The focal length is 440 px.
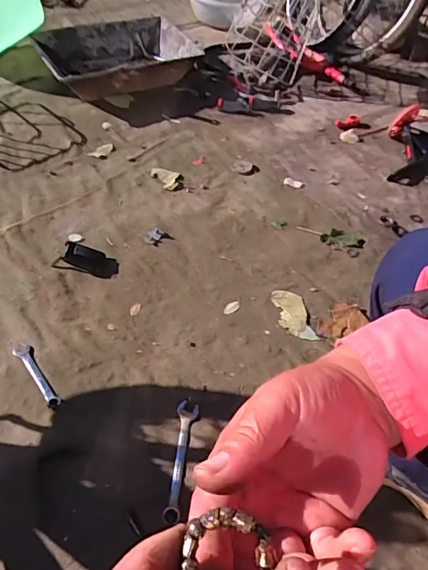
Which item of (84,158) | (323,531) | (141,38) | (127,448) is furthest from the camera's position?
(141,38)

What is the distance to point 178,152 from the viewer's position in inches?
49.12

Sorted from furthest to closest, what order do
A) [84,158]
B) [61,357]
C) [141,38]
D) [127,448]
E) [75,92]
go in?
[141,38] > [75,92] > [84,158] > [61,357] > [127,448]

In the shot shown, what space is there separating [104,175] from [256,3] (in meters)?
0.930

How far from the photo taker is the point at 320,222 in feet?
3.551

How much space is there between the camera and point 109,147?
3.990 ft

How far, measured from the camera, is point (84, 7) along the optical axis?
179.6cm

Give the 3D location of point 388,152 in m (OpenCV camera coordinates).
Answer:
(0.491, -0.374, 1.267)

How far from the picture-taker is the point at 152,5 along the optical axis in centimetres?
187.6

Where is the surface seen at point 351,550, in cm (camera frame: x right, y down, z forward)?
(6.2, 12.1, 19.7)

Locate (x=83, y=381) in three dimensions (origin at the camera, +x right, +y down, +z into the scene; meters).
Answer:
(-0.227, 0.168, 0.754)

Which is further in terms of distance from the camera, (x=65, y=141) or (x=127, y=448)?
(x=65, y=141)

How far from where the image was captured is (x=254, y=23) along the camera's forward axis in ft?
5.256

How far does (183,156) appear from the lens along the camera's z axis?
1237 mm

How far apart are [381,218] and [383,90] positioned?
68.8 centimetres

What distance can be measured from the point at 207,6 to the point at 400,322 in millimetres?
1722

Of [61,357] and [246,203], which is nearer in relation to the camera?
[61,357]

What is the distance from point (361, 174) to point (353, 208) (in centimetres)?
15.5

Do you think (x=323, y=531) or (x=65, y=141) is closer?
(x=323, y=531)

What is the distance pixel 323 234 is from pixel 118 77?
77.7cm

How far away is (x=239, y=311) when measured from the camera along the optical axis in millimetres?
880

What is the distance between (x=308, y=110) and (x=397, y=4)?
0.475m

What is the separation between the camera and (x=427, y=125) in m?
1.344
